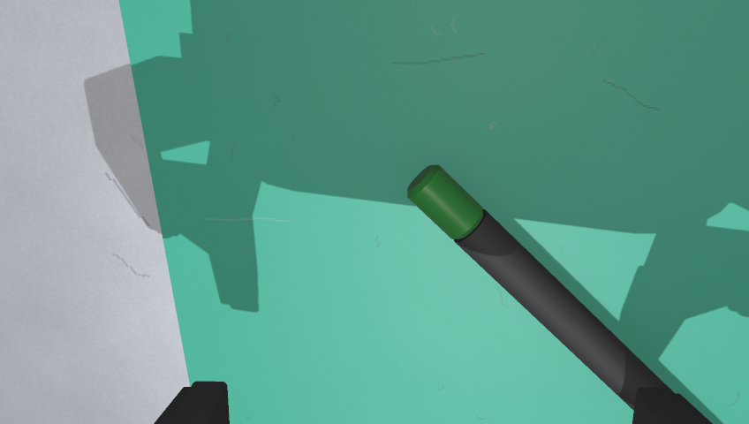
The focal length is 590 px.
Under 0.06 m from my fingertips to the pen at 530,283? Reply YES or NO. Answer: YES.
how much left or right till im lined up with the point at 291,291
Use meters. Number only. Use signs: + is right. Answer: -0.030
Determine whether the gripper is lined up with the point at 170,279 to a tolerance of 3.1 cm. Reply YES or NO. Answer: NO.
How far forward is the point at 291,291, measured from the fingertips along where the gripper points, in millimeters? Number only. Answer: 23
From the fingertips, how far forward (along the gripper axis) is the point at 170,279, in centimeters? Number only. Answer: 2.7
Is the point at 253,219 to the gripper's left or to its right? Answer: left
